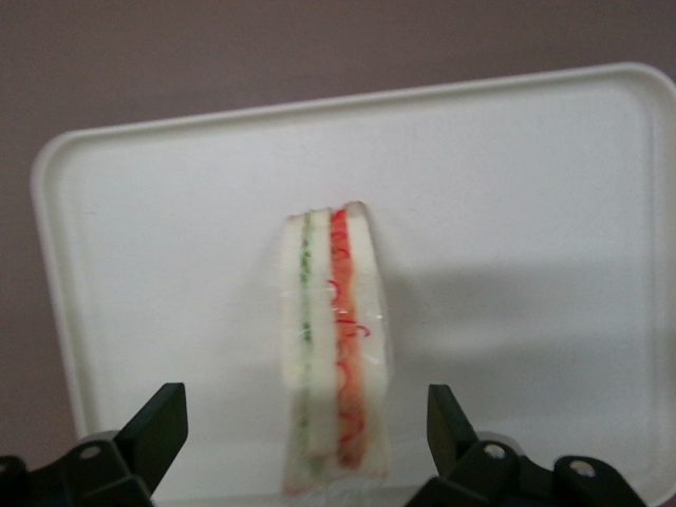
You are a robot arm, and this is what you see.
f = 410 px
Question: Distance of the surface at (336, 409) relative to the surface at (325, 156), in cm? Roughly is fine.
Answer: 15 cm

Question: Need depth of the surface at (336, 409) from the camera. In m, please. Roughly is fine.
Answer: Close to 0.17 m.

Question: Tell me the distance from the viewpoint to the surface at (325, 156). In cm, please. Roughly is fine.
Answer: It's roughly 25 cm from the lens.

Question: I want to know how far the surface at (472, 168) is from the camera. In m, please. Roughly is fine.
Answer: 0.24 m, roughly.

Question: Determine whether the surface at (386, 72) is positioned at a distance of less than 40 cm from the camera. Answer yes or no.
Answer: Yes

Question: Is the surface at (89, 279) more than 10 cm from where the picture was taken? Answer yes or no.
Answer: Yes

